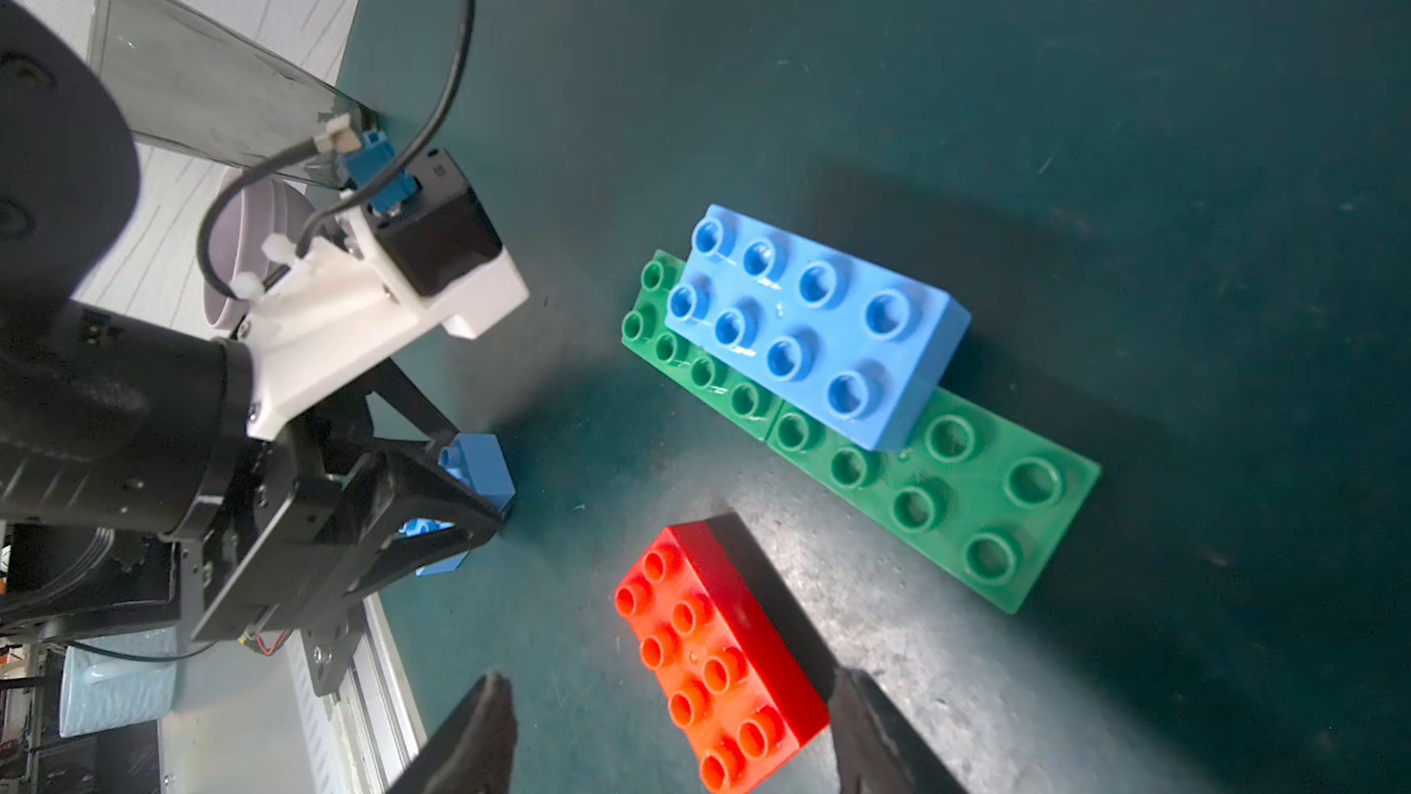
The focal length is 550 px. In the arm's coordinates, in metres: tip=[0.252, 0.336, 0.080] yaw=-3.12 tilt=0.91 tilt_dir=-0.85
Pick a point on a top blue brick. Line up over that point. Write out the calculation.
Top blue brick: pixel (826, 326)
Going straight down, the gripper lands at: (835, 643)
Error right in the picture ≈ 0.018 m
Error up in the picture ≈ 0.070 m
Picture right, in the arm's axes = (cos(yaw), sin(yaw)) = (cos(-3.12), sin(-3.12)) = (-1.000, -0.022)
Picture up, in the arm's axes = (-sin(yaw), cos(yaw)) = (0.022, -1.000)
Move = error right · picture right + error up · picture up = 0.018 · (-1.000, -0.022) + 0.070 · (0.022, -1.000) = (-0.016, -0.070) m
Target = tip + move = (0.252, 0.336) + (-0.016, -0.070) = (0.236, 0.266) m
Distance to move = √((-0.016)² + (-0.070)²) = 0.072 m
Lined up before moving (within 0.02 m)? 0.072 ≥ 0.02, so no
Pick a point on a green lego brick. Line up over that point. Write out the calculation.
Green lego brick: pixel (982, 491)
Going straight down, the gripper lands at: (835, 643)
Error right in the picture ≈ 0.041 m
Error up in the picture ≈ 0.037 m
Picture right, in the arm's axes = (cos(yaw), sin(yaw)) = (cos(-3.12), sin(-3.12)) = (-1.000, -0.022)
Picture up, in the arm's axes = (-sin(yaw), cos(yaw)) = (0.022, -1.000)
Move = error right · picture right + error up · picture up = 0.041 · (-1.000, -0.022) + 0.037 · (0.022, -1.000) = (-0.040, -0.038) m
Target = tip + move = (0.252, 0.336) + (-0.040, -0.038) = (0.212, 0.298) m
Distance to move = √((-0.040)² + (-0.038)²) = 0.055 m
Lined up before moving (within 0.02 m)? 0.055 ≥ 0.02, so no
